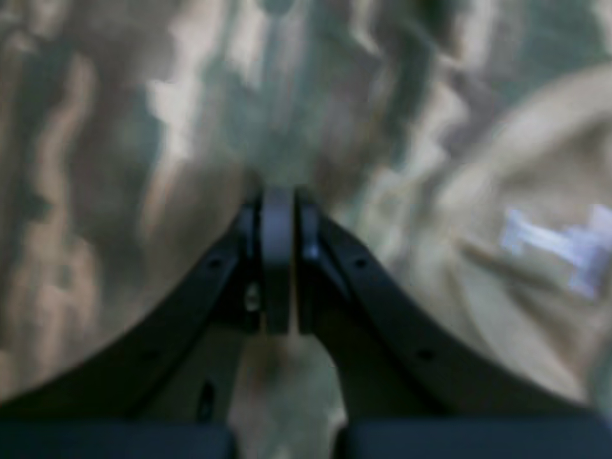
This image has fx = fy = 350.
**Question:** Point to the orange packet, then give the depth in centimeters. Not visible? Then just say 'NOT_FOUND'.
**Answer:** NOT_FOUND

**Question:** Please verify whether the lens is less than 10 centimeters from the pale neck label. Not visible? Then just say 'NOT_FOUND'.
**Answer:** No.

